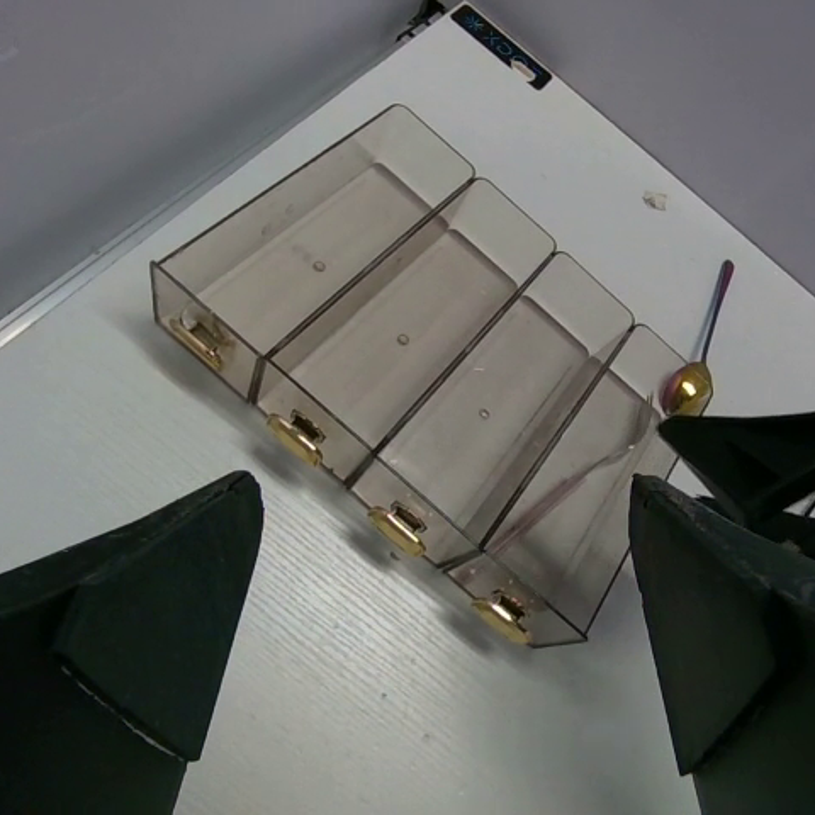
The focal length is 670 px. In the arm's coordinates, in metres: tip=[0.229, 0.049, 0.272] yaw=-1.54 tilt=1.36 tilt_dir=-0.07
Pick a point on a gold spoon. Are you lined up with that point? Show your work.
Gold spoon: at (688, 391)
Going straight down, the gripper lands at: (258, 635)
Gap right in the image: about 0.306 m
Gap up in the image: about 0.206 m
Image right, in the arm's axes = (cos(yaw), sin(yaw)) = (cos(-1.54), sin(-1.54)) = (0.031, -1.000)
Image up, in the arm's axes = (-sin(yaw), cos(yaw)) = (1.000, 0.031)
Move = gap right * image right + gap up * image up = 0.306 * (0.031, -1.000) + 0.206 * (1.000, 0.031) = (0.215, -0.300) m
Target = tip + move = (0.229, 0.049) + (0.215, -0.300) = (0.444, -0.251) m
Distance to move = sqrt(0.215^2 + (-0.300)^2) = 0.369 m
Lined up (within 0.02 m)? 0.369 >= 0.02, so no
